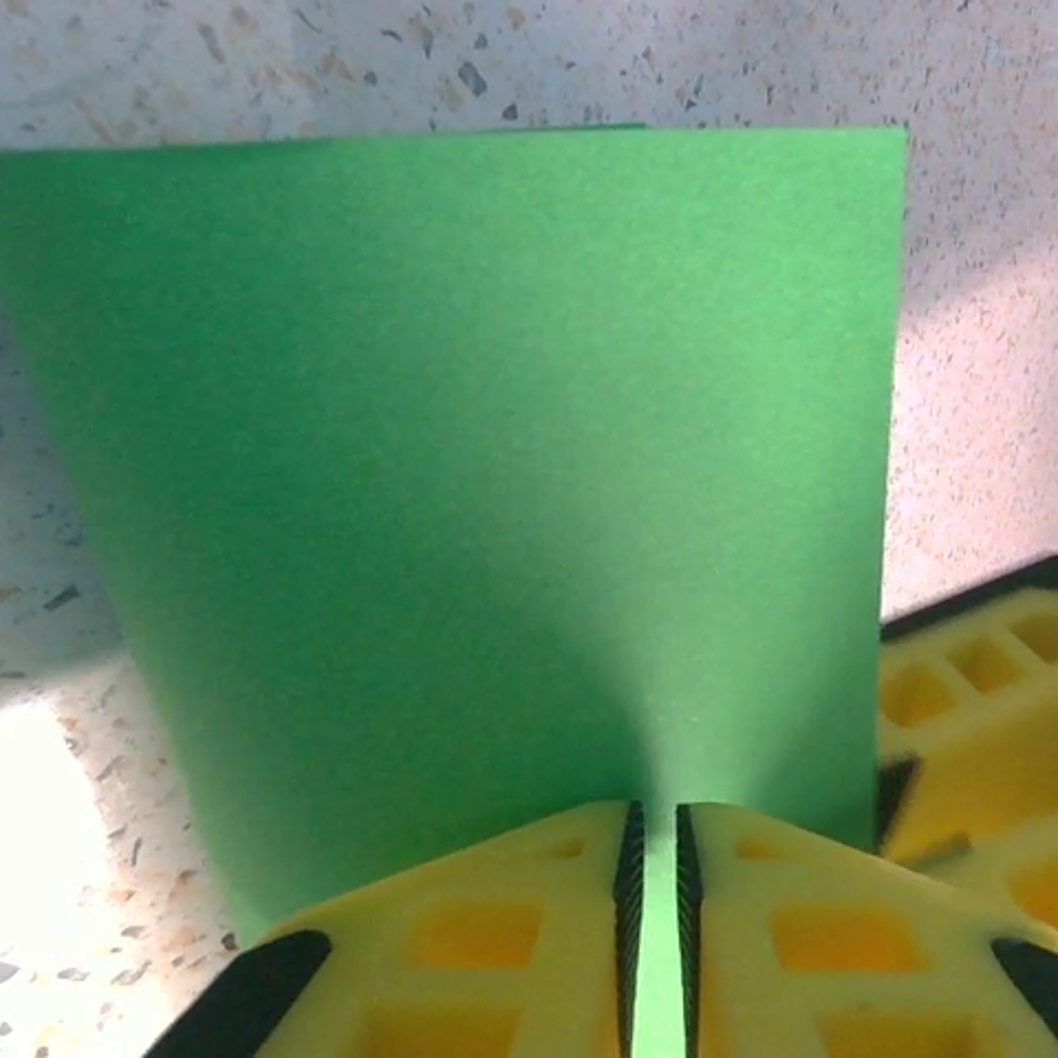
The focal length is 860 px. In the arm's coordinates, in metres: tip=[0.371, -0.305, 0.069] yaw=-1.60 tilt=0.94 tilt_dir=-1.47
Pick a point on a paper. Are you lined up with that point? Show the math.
Paper: at (472, 419)
Where the gripper would land if lowered vertically: (659, 843)
Error right in the image ≈ -0.012 m
Error up in the image ≈ 0.049 m
Image right, in the arm's axes = (cos(yaw), sin(yaw)) = (cos(-1.60), sin(-1.60)) = (-0.029, -1.000)
Image up, in the arm's axes = (-sin(yaw), cos(yaw)) = (1.000, -0.029)
Move = error right × image right + error up × image up = -0.012 × (-0.029, -1.000) + 0.049 × (1.000, -0.029) = (0.049, 0.011) m
Goal = tip + move = (0.371, -0.305) + (0.049, 0.011) = (0.420, -0.294) m
Length of the move = √(0.049² + 0.011²) = 0.050 m
Lined up (within 0.02 m)? 0.050 ≥ 0.02, so no
